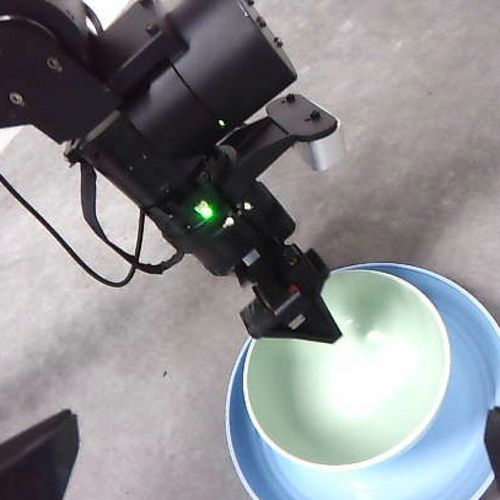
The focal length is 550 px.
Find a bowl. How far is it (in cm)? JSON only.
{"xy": [351, 382], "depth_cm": 39.6}
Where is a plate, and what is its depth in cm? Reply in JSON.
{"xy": [468, 467], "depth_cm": 33.5}
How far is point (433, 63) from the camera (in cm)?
52.8
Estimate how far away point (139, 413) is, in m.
0.462
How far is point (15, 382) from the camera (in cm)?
54.0
